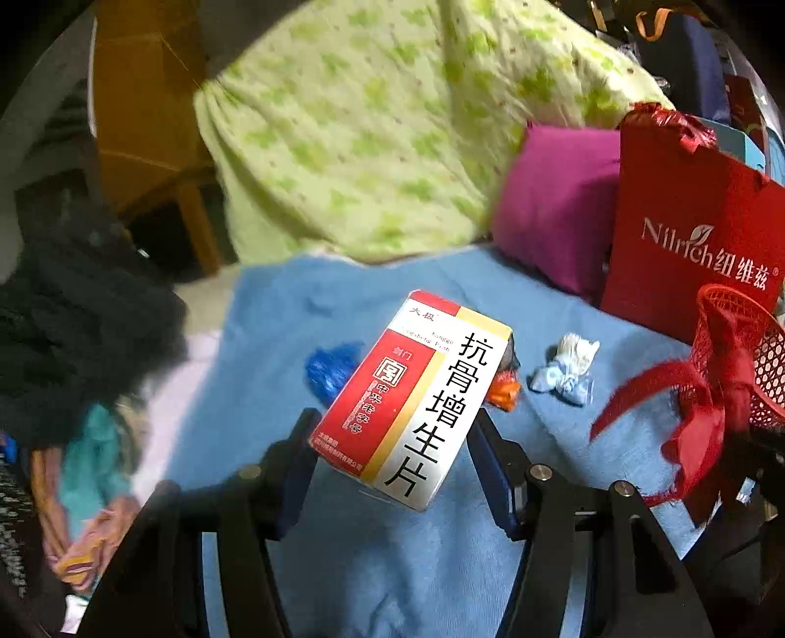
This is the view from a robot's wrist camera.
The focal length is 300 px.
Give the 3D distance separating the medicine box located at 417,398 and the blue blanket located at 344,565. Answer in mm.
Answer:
233
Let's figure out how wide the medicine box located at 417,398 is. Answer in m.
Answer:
0.046
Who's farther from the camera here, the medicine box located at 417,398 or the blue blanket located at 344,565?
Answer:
blue blanket
